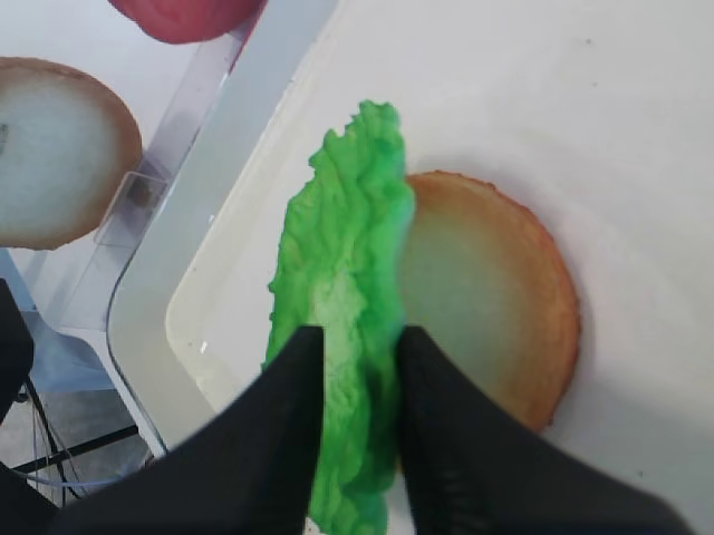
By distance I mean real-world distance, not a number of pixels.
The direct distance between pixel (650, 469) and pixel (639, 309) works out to 1.6 inches.
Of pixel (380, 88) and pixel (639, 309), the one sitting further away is pixel (380, 88).
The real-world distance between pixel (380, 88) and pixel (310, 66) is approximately 1.6 inches.
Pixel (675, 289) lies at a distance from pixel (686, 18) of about 3.0 inches.
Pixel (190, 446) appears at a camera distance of 2.8 inches.
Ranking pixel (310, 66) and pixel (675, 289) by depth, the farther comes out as pixel (310, 66).
